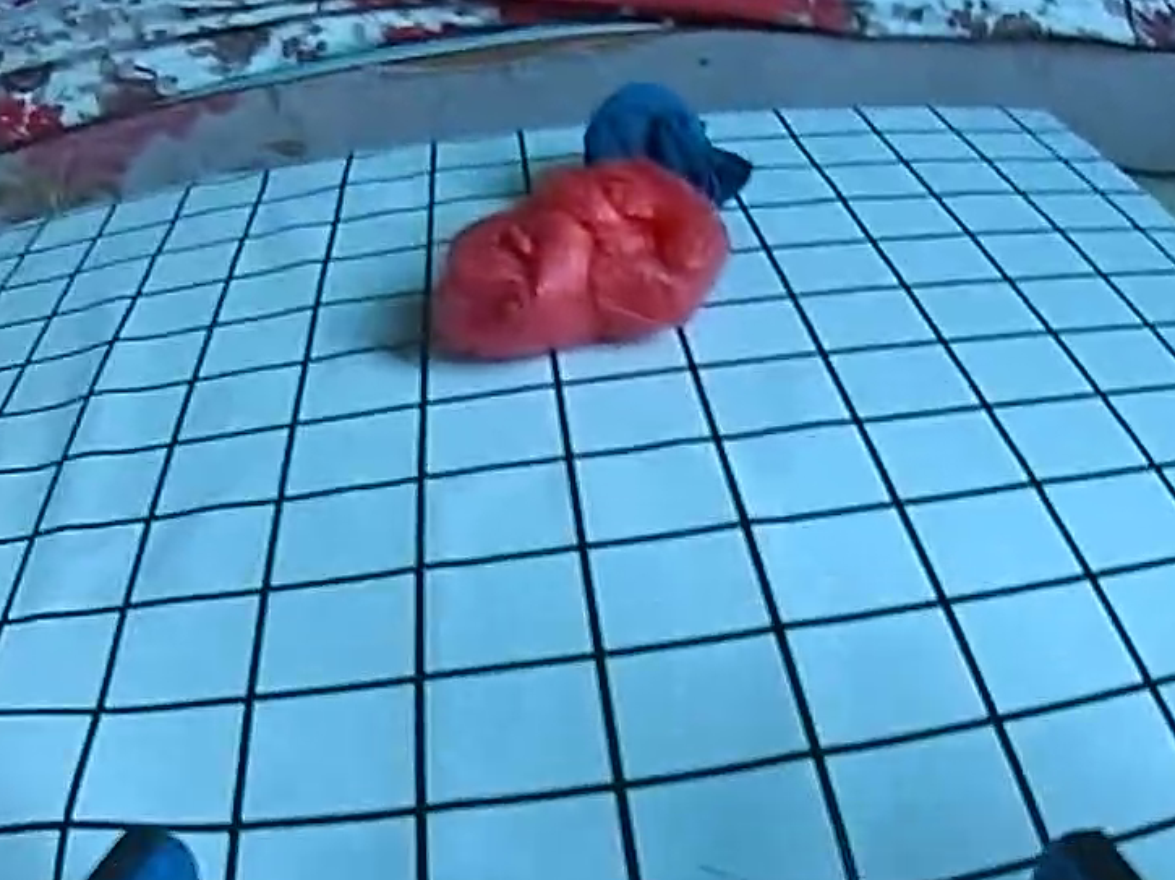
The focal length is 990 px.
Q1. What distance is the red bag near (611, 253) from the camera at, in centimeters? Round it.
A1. 31 cm.

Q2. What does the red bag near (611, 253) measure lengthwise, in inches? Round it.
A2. Around 4 in long.

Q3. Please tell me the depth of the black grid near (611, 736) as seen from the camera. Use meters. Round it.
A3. 0.23 m.

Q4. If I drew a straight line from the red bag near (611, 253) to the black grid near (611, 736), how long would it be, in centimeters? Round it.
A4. Estimated: 16 cm.

